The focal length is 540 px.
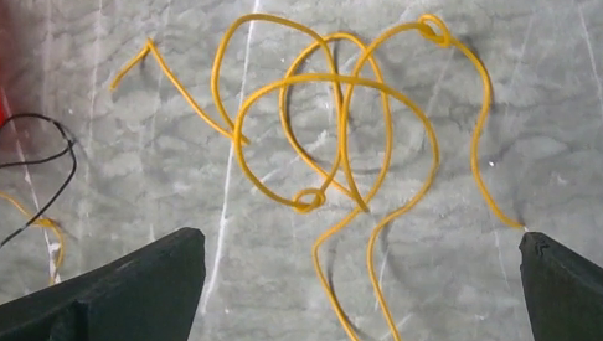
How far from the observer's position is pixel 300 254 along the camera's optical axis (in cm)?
23.1

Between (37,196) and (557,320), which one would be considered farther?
(37,196)

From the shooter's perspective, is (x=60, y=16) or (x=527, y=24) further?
(x=60, y=16)

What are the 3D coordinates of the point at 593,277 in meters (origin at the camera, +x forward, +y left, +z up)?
(0.098, -0.057, -0.021)

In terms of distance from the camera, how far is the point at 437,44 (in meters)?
0.176

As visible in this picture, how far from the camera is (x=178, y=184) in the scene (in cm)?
25.2

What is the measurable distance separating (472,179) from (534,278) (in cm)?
6.1

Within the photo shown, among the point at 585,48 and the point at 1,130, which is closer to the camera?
the point at 585,48

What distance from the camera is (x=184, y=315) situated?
5.46 inches

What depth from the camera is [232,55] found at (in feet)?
0.712

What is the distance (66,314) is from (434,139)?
131 mm

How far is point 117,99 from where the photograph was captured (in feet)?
0.834

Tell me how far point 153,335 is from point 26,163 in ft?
0.685

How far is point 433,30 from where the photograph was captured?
176 mm

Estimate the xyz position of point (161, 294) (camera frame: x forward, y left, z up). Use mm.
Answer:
(126, 31, -28)

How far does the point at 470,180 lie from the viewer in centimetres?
18.4

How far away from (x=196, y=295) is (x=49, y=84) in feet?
0.555

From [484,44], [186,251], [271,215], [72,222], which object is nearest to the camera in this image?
[186,251]

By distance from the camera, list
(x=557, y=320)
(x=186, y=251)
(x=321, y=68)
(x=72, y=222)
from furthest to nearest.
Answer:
1. (x=72, y=222)
2. (x=321, y=68)
3. (x=186, y=251)
4. (x=557, y=320)

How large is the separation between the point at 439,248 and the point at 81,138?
17.8cm

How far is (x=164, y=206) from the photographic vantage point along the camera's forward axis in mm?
261

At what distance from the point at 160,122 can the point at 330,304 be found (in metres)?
0.108

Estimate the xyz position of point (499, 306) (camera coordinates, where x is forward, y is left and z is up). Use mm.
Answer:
(193, -74, -51)
